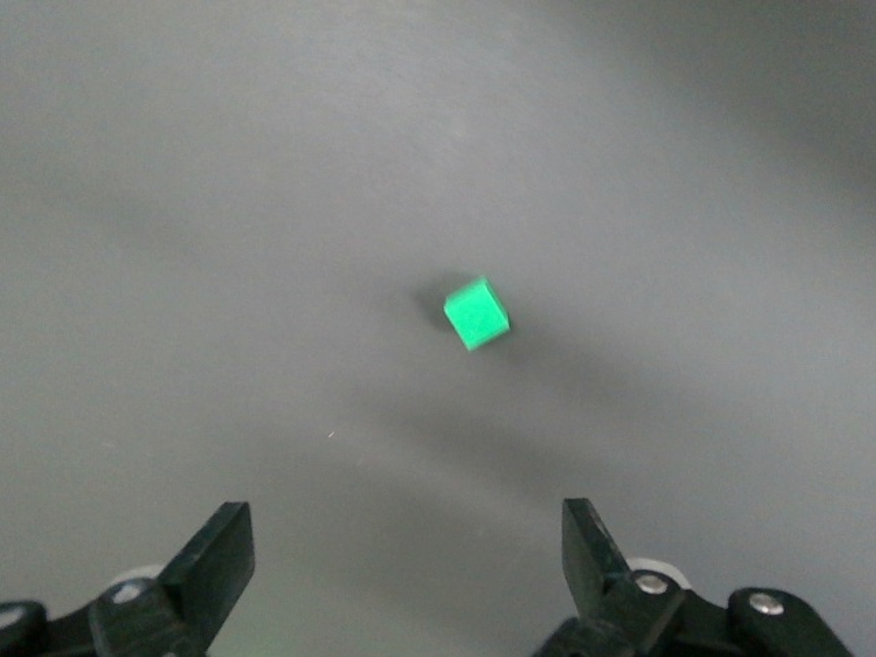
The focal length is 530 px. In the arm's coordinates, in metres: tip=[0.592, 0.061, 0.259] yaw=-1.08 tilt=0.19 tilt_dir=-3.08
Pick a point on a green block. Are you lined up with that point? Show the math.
Green block: at (475, 314)
Going straight down, the gripper lands at: (454, 327)
Offset right in the picture: about 0.017 m
Offset up in the picture: about 0.015 m
Picture right, in the arm's axes = (cos(yaw), sin(yaw)) = (cos(-1.08), sin(-1.08)) = (0.471, -0.882)
Picture up, in the arm's axes = (-sin(yaw), cos(yaw)) = (0.882, 0.471)
Move = offset right * picture right + offset up * picture up = 0.017 * (0.471, -0.882) + 0.015 * (0.882, 0.471) = (0.021, -0.008) m
Target = tip + move = (0.592, 0.061) + (0.021, -0.008) = (0.613, 0.053) m
Distance to move = sqrt(0.021^2 + (-0.008)^2) = 0.022 m
Lined up (within 0.02 m)? 0.022 >= 0.02, so no
